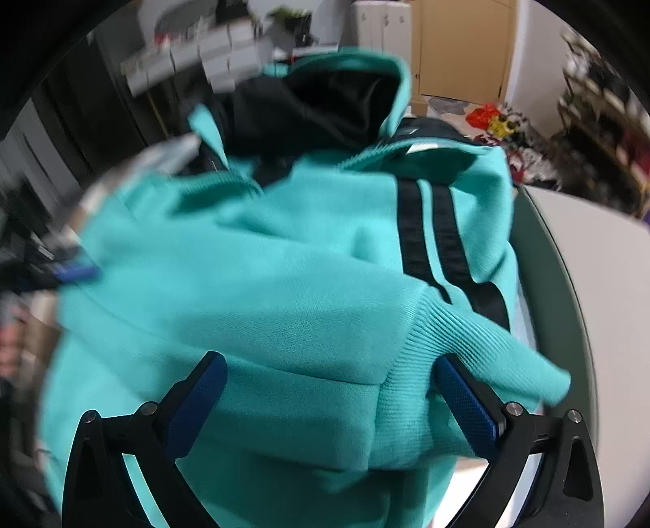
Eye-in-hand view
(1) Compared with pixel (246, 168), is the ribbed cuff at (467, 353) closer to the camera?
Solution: yes
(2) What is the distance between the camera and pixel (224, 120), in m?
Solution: About 0.210 meters from the camera.
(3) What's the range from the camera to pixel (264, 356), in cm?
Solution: Estimated at 10.4 centimeters.
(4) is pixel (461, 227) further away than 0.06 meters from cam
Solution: yes
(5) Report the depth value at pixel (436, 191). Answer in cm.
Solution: I'd estimate 14.5 centimeters.
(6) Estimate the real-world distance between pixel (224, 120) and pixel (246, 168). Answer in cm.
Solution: Straight line: 6.3 centimeters.
